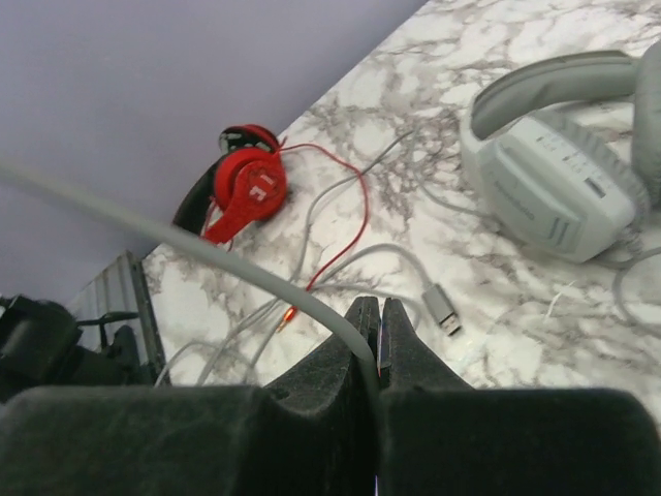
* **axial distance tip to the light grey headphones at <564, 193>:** 0.120m
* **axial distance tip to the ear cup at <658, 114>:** 0.142m
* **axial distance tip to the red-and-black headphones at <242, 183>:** 0.307m
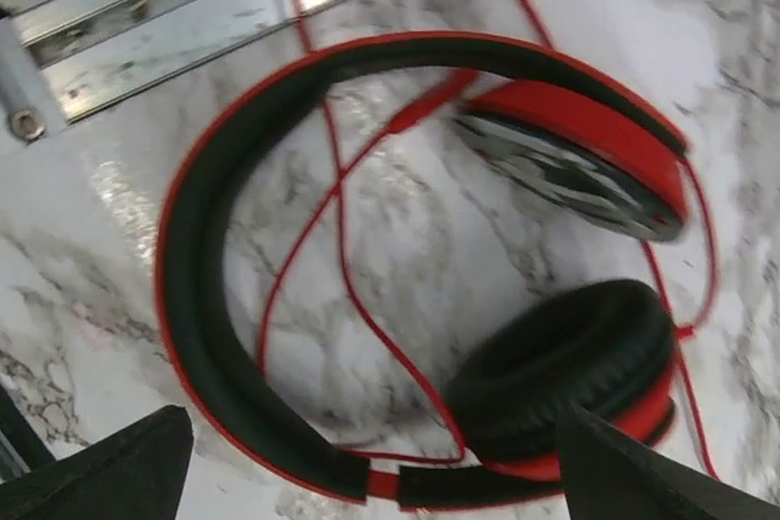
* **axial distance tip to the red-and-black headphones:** 0.077m
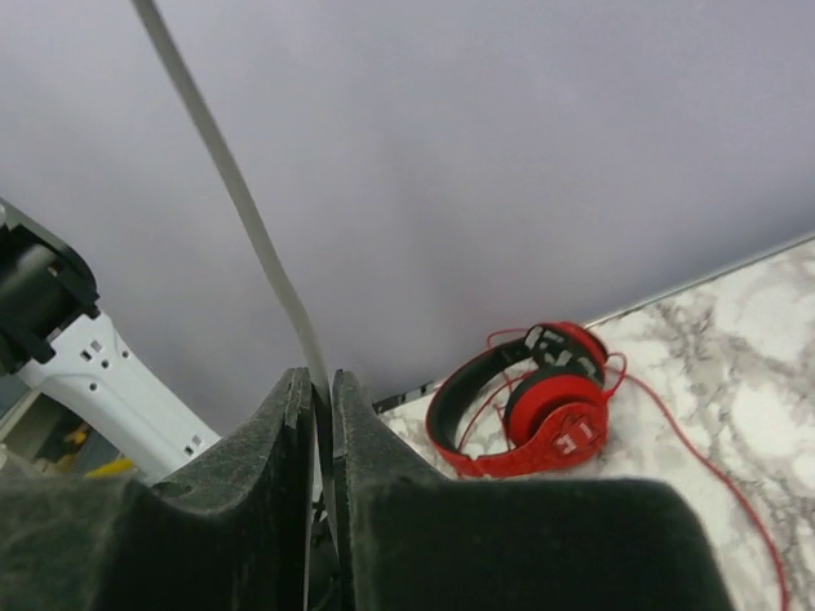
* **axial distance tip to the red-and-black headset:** 0.157m
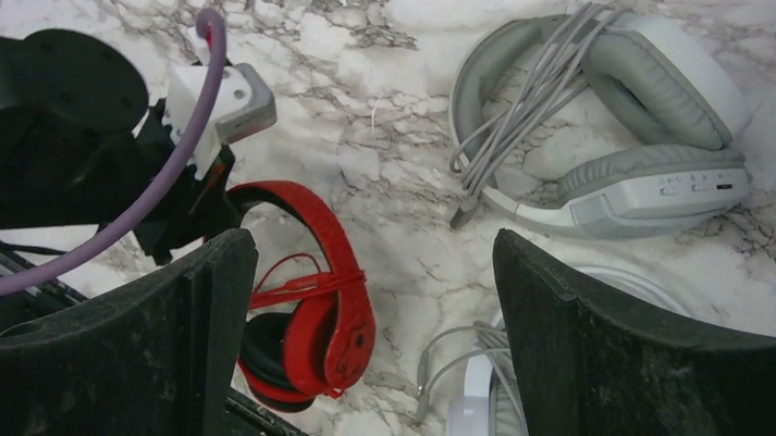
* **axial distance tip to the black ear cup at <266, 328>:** 0.072m
